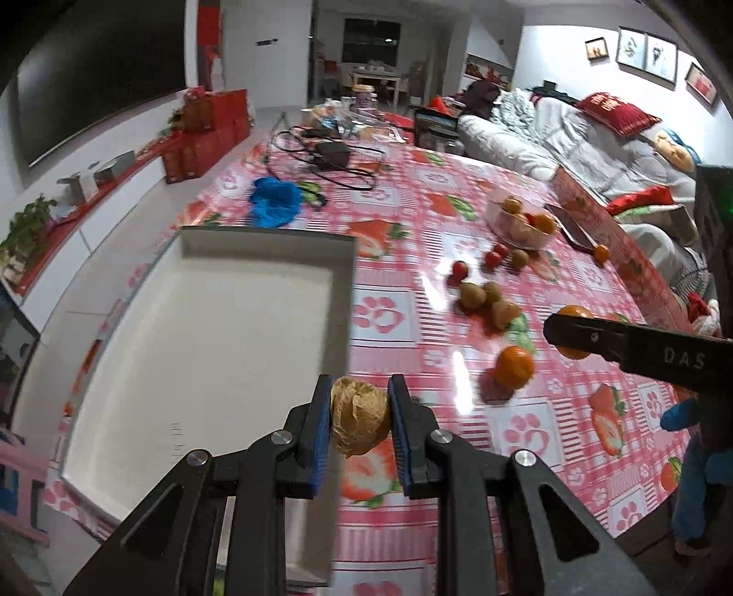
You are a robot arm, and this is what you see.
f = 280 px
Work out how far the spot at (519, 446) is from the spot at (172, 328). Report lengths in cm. 32.1
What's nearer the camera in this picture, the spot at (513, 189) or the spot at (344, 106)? spot at (513, 189)
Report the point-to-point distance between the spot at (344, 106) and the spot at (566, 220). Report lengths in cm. 105.4
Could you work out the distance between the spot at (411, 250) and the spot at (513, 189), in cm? 41.3
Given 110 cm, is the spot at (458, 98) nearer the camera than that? no
